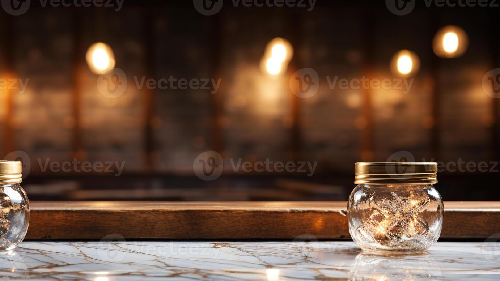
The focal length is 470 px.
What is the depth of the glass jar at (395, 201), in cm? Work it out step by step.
Endpoints: (347, 206), (444, 206)
Actual span ≈ 20.5 cm
Apparent span = 444 - 347 = 97 px
Distance from the camera = focal length × actual span / apparent span = 470 × 20.5 / 97 = 99.3 cm
